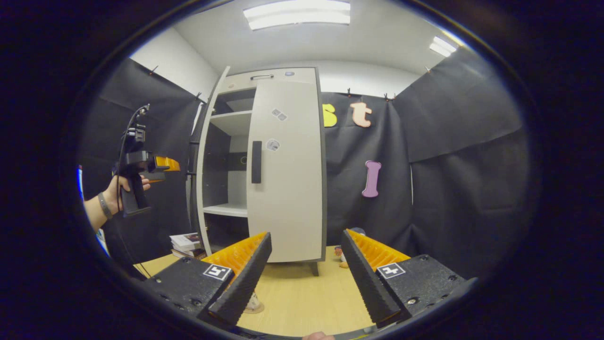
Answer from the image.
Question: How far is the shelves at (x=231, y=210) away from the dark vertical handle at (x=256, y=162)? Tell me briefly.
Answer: ~287 millimetres

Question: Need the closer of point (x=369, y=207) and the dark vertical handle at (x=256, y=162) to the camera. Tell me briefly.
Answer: The dark vertical handle at (x=256, y=162).

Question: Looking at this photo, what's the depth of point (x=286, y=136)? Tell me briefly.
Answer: About 520 millimetres.

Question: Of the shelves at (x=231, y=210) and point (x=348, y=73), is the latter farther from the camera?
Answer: Yes

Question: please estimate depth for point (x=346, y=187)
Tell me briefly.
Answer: Point (x=346, y=187) sits about 1033 millimetres away.

